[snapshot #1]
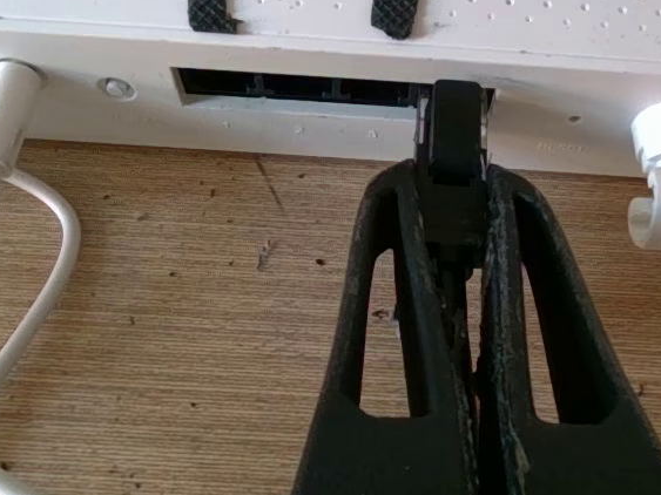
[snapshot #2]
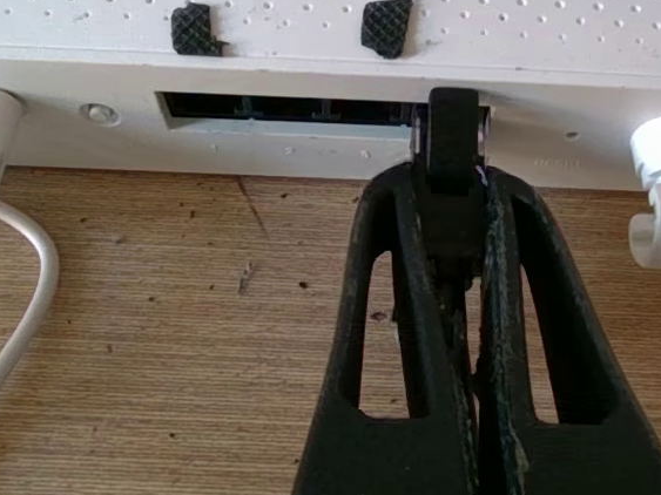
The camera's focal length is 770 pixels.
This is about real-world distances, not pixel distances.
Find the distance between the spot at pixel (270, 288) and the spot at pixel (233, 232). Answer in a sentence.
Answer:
I'd say 1.4 cm.
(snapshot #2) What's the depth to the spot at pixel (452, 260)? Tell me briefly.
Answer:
11.3 cm, roughly.
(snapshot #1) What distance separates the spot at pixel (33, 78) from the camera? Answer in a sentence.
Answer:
It's 13.5 cm away.
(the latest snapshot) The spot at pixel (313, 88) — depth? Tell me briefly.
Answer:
About 12.3 cm from the camera.
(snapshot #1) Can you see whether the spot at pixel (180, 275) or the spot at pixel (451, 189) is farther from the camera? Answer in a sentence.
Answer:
It would be the spot at pixel (180, 275).
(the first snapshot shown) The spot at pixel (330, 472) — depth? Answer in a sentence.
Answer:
That's 7.6 cm.
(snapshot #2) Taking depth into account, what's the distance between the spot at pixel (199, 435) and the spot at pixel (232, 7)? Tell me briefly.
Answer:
Around 7.1 cm, point to point.
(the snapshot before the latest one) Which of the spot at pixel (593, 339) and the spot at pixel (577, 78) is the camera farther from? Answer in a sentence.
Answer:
The spot at pixel (577, 78) is more distant.
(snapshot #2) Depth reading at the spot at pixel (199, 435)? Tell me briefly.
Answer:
Looks like 13.3 cm.
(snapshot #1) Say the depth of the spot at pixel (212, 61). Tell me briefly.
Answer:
12.9 cm from the camera.
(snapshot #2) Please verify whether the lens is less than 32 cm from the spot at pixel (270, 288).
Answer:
yes
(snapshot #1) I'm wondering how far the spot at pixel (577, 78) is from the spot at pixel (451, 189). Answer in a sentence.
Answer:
My estimate is 3.0 cm.
